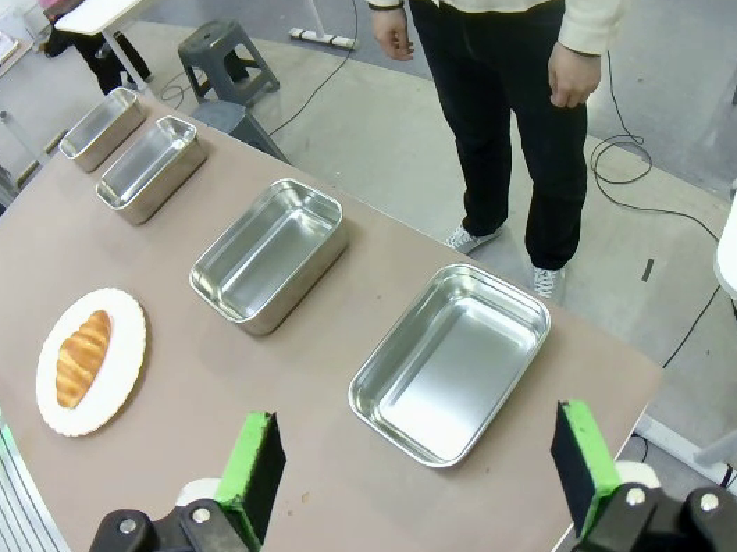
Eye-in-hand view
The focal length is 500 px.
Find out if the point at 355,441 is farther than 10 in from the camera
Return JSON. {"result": true}
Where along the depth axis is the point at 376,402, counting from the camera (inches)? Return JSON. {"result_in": 19.4}
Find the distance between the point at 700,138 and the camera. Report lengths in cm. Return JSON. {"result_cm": 162.4}
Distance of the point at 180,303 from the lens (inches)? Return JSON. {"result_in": 25.3}
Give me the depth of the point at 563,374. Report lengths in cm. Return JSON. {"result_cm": 46.5}
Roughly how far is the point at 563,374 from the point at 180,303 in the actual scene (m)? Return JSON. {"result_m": 0.484}
